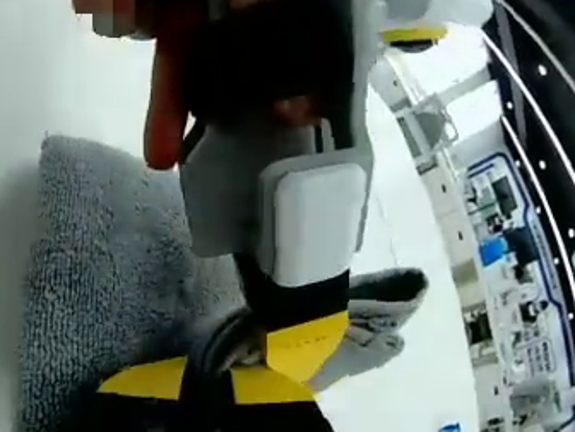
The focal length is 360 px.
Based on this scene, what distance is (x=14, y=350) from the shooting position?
10.1 centimetres

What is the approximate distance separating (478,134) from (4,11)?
22.105 feet

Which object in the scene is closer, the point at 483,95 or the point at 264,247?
the point at 264,247

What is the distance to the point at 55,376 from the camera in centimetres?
9.4

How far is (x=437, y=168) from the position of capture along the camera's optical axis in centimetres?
267.6

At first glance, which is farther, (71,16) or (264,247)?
(71,16)

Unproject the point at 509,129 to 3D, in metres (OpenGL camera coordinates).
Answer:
(4.037, 1.382, -5.441)

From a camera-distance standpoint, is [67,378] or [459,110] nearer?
[67,378]

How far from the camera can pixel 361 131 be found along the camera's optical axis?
73mm

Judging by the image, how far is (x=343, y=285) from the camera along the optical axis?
0.094 metres

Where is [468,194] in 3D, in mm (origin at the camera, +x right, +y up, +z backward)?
(2989, 288, -5404)

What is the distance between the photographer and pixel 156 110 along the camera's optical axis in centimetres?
10.3

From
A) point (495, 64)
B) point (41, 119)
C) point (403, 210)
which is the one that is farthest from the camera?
point (495, 64)

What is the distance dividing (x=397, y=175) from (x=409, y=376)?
0.516m

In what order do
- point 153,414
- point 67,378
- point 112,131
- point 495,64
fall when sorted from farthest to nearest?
point 495,64
point 112,131
point 67,378
point 153,414

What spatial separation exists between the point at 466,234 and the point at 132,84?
2727 millimetres

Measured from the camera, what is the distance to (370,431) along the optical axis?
11.96 inches

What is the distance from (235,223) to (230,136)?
22 millimetres

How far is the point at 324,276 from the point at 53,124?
15.7 cm

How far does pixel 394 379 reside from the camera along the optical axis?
15.40 inches

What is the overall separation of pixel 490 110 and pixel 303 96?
6676mm

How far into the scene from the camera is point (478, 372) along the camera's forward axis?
7.212 feet

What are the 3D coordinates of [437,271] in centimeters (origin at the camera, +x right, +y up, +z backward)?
(38.0, -14.0, -84.7)
